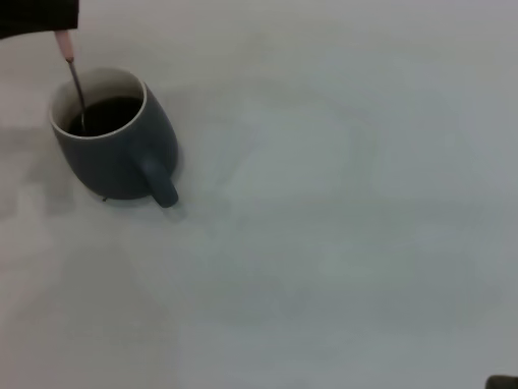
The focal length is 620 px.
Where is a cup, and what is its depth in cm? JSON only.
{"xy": [125, 163], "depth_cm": 52.0}
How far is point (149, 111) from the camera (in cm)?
51.6
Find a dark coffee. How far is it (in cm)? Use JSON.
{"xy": [112, 114], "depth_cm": 54.5}
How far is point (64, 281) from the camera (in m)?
0.530
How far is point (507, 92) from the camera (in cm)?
63.1
